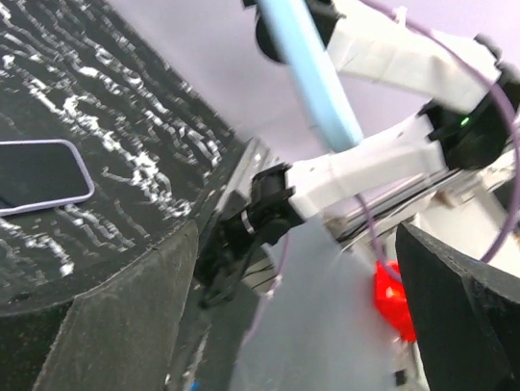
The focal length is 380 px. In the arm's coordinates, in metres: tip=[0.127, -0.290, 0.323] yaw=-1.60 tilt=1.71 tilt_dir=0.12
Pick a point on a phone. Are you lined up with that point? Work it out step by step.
Phone: at (38, 175)
Where the gripper would land if it went straight down: below the picture
Offset right in the picture ≈ -0.091 m
Offset up in the picture ≈ 0.208 m
Picture right, in the arm's axes = (cos(yaw), sin(yaw)) = (cos(-1.60), sin(-1.60)) = (-0.029, -1.000)
Picture up, in the arm's axes = (-sin(yaw), cos(yaw)) = (1.000, -0.029)
Move = offset right × picture right + offset up × picture up = -0.091 × (-0.029, -1.000) + 0.208 × (1.000, -0.029) = (0.211, 0.085) m
Target = tip + move = (0.127, -0.290) + (0.211, 0.085) = (0.338, -0.205) m
Distance to move = √(0.211² + 0.085²) = 0.227 m
Lined up (within 0.02 m)? 0.227 ≥ 0.02, so no
